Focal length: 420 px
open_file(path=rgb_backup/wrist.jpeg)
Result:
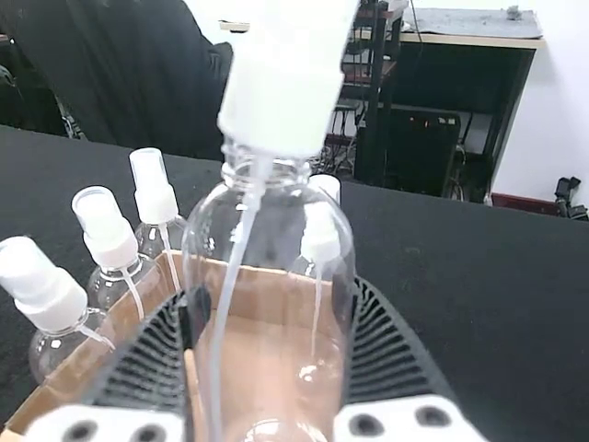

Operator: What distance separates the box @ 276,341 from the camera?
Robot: 4.3 inches
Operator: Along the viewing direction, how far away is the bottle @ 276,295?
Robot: 4.1 inches
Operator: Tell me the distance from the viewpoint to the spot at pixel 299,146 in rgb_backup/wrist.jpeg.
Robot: 3.6 inches
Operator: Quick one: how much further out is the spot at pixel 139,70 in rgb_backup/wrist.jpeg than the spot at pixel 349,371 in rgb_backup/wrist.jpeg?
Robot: 27.5 inches
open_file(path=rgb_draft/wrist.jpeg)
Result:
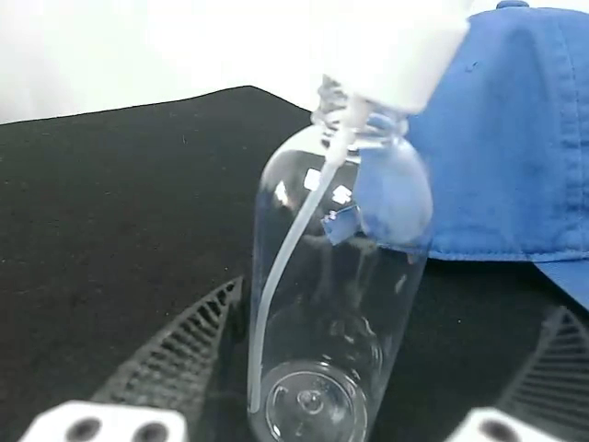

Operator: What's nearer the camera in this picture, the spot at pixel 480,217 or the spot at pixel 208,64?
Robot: the spot at pixel 480,217
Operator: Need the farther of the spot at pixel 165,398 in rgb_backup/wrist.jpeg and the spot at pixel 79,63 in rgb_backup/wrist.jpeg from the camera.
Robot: the spot at pixel 79,63 in rgb_backup/wrist.jpeg
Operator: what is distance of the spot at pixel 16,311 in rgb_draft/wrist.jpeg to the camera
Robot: 6.4 inches
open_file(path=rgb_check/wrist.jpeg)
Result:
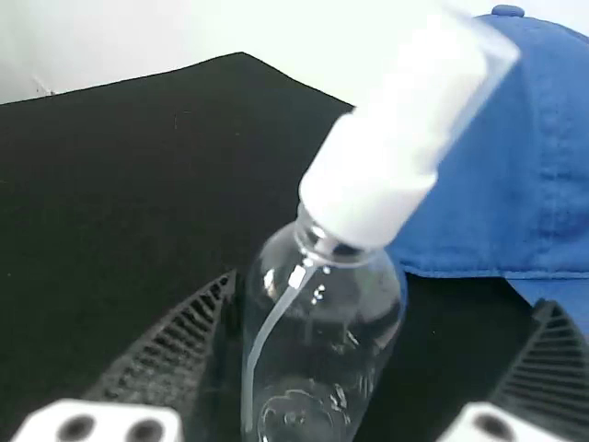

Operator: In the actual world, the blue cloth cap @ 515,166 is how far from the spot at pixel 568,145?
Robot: 0.9 inches
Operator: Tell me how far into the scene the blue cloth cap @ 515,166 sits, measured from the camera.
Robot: 7.6 inches
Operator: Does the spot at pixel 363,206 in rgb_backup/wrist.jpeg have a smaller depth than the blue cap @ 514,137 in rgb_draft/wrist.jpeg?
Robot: nope
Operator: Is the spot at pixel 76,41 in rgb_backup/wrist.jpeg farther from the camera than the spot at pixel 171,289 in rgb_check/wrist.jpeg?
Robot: yep
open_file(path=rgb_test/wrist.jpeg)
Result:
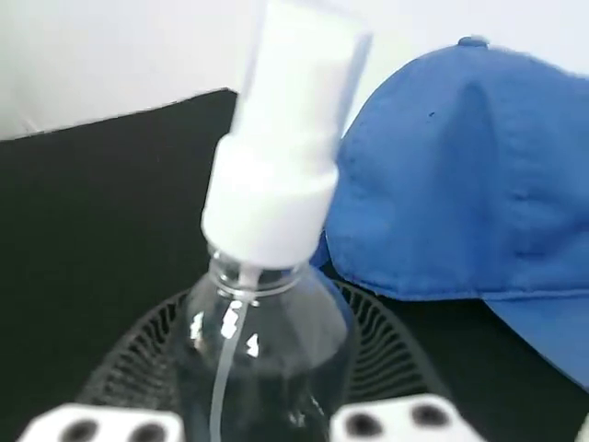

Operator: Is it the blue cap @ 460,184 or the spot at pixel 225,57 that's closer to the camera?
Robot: the blue cap @ 460,184
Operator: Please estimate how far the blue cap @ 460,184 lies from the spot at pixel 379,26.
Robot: 10.1 inches
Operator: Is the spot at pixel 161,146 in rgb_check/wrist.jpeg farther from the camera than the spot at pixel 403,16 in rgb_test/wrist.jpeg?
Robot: nope
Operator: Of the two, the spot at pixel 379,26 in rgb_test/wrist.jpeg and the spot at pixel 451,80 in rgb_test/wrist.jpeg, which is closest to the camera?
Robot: the spot at pixel 451,80 in rgb_test/wrist.jpeg
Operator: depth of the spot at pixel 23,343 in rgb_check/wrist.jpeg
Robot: 7.0 inches
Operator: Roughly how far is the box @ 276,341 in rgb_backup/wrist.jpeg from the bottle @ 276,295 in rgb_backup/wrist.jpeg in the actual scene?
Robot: 0.5 inches
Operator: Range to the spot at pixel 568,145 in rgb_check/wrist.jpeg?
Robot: 7.3 inches
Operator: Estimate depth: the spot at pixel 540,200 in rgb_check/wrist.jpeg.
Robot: 7.6 inches
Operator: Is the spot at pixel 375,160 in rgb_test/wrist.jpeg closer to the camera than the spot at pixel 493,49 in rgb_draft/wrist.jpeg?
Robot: nope
